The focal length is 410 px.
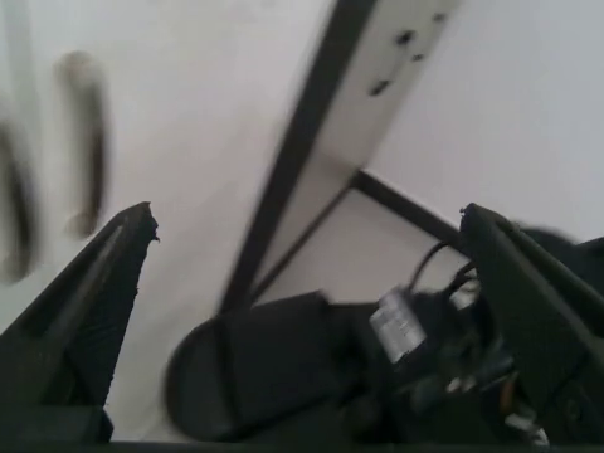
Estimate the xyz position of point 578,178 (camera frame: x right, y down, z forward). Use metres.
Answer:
(0.628, -0.110, 0.971)

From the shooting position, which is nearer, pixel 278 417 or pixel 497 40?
pixel 278 417

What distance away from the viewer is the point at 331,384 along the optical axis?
0.27 metres

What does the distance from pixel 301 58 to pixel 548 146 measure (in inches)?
32.27

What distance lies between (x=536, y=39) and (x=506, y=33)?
5.9cm

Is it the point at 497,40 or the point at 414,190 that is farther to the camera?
the point at 414,190

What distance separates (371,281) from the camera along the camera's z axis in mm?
1074

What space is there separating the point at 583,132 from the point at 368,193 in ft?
1.74

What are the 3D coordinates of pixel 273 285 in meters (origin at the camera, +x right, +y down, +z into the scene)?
(-0.068, 0.134, 0.943)

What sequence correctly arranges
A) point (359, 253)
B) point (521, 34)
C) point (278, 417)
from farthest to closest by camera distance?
point (359, 253) > point (521, 34) > point (278, 417)

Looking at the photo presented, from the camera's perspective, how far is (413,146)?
1.10m

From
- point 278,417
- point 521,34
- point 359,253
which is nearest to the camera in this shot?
point 278,417

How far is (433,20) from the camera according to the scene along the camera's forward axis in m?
0.76

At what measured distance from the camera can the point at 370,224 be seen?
120.4cm

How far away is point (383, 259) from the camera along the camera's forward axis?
1139mm

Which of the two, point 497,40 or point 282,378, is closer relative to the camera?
point 282,378

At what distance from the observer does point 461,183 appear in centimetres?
109.5

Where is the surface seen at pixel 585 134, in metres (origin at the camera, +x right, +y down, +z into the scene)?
(0.609, -0.199, 0.918)

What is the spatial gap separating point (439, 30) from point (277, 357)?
82.8cm

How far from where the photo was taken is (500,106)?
3.142 feet

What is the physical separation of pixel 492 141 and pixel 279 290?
617 millimetres

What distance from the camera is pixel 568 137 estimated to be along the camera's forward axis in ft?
3.07

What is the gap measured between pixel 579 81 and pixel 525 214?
0.33 m
